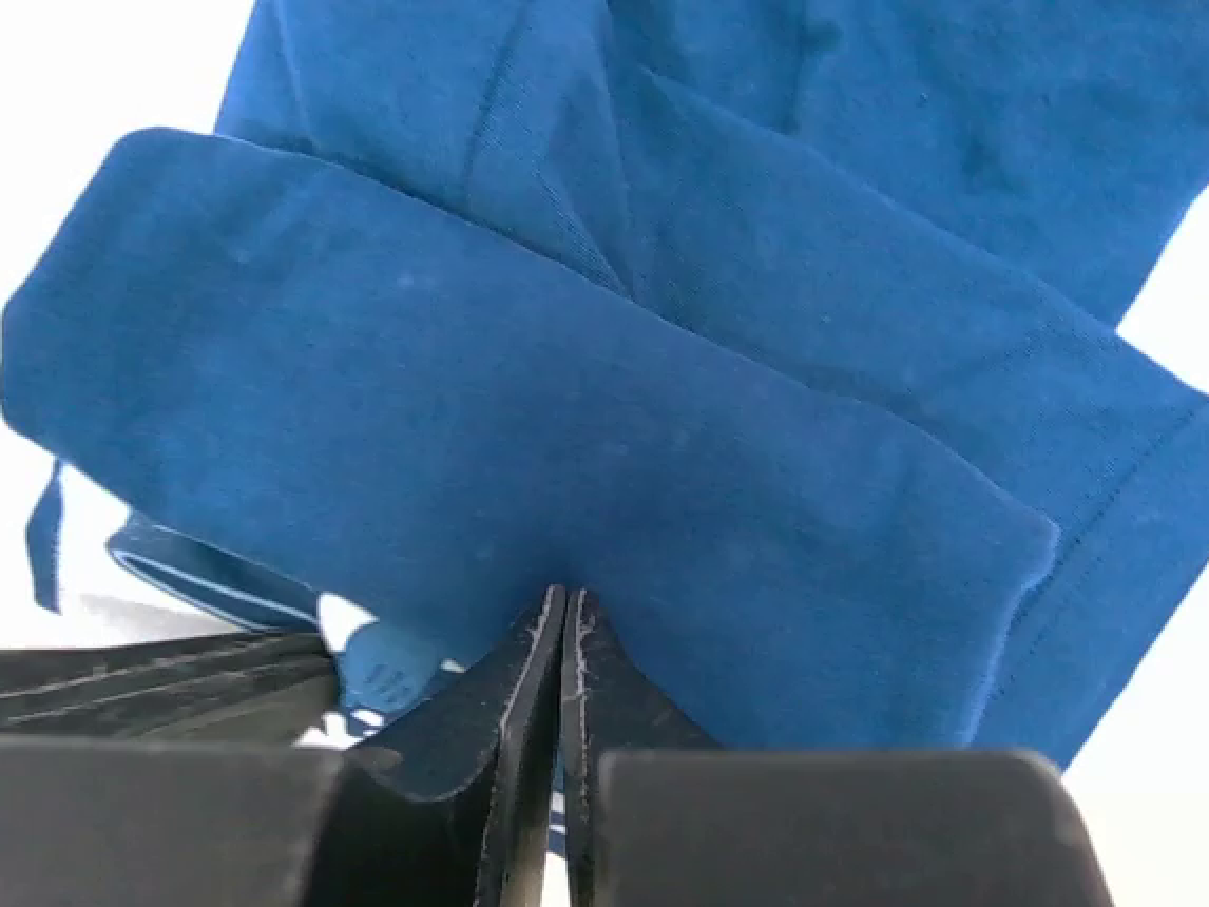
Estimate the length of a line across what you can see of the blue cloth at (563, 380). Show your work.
Actual size ~ 22.8 cm
Edges: (5, 380), (1178, 380)
Size in the image = 1178 - 5 = 1173 px
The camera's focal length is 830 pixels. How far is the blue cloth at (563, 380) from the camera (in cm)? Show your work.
Depth = focal length * actual size / size in the image = 830 * 22.8 / 1173 = 16.1 cm
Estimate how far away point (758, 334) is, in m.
0.173
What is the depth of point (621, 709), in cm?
9.1
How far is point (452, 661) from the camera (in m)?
0.159
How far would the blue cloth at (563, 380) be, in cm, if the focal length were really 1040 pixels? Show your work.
Depth = focal length * actual size / size in the image = 1040 * 22.8 / 1173 = 20.2 cm
